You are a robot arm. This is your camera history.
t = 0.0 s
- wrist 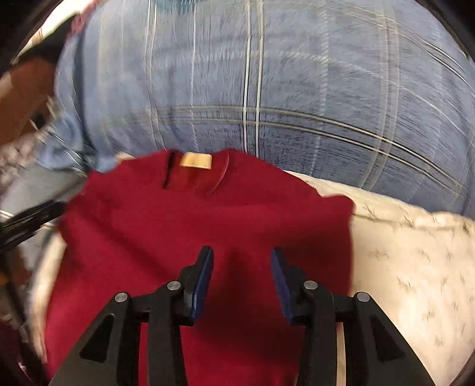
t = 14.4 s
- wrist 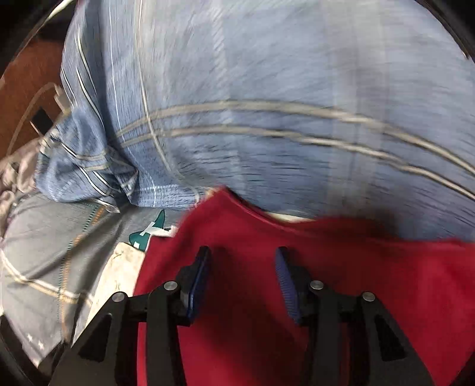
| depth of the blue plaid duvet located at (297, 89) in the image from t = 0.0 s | 15.2 cm |
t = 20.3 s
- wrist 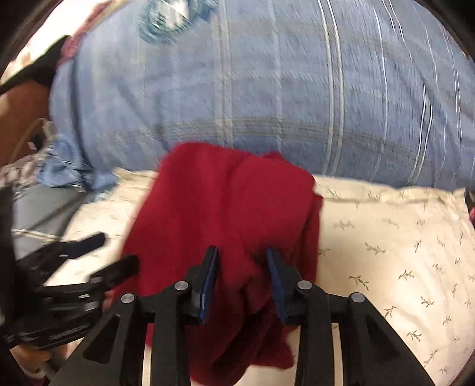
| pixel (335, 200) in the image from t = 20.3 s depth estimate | 21.8 cm |
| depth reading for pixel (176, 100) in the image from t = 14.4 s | 10.8 cm |
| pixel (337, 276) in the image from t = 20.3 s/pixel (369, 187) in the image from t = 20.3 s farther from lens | pixel (369, 187) in the image from t = 20.3 s |
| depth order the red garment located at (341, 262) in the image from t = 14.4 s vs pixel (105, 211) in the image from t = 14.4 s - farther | pixel (105, 211) in the image from t = 14.4 s |
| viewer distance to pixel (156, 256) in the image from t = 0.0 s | 16.5 cm |
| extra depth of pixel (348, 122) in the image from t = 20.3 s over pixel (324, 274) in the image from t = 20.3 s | 2.7 cm |
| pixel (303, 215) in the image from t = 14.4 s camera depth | 12.5 cm |
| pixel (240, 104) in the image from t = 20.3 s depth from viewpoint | 20.8 cm |
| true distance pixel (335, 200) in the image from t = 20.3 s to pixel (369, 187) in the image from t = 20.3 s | 7.0 cm |
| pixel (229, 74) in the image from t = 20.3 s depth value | 19.2 cm |
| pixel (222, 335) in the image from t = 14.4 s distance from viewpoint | 9.4 cm |
